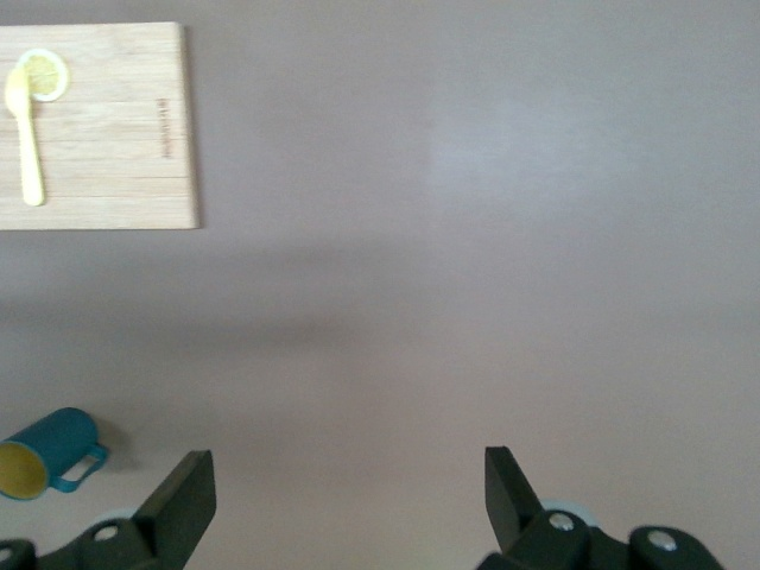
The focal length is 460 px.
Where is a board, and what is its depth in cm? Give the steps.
Location: (114, 145)
Opposite edges: (99, 25), (99, 228)
Apparent span = 228 - 25 = 203 px
Actual span ~ 23.7 cm
Depth = focal length * actual span / apparent span = 460 * 23.7 / 203 = 53.7 cm
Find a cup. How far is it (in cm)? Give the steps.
Location: (38, 456)
Opposite edges: (29, 427), (66, 492)
Apparent span = sqrt((66 - 29)**2 + (492 - 427)**2) = 75 px
Actual span ~ 9.6 cm
Depth = focal length * actual span / apparent span = 460 * 9.6 / 75 = 58.9 cm
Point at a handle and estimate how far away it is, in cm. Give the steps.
Location: (32, 189)
Opposite edges: (23, 117), (34, 204)
Apparent span = sqrt((34 - 23)**2 + (204 - 117)**2) = 88 px
Actual span ~ 10.3 cm
Depth = focal length * actual span / apparent span = 460 * 10.3 / 88 = 53.8 cm
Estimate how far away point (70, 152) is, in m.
0.558
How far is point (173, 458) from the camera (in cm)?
65.5
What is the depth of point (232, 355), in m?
0.617
